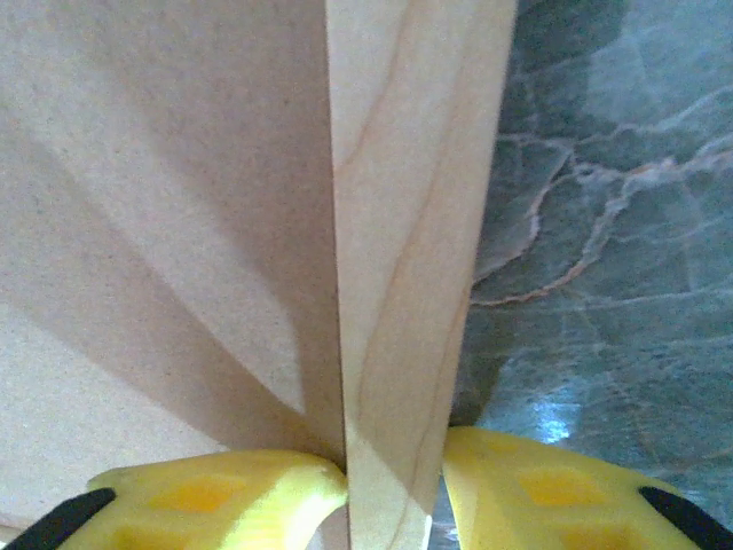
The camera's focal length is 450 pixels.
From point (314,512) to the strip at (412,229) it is five centimetres.
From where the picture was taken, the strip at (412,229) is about five centimetres away.
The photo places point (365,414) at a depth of seven centimetres.
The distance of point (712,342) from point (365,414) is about five centimetres.
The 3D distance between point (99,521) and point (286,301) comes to four centimetres.
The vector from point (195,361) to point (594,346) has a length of six centimetres.
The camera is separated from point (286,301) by six centimetres.
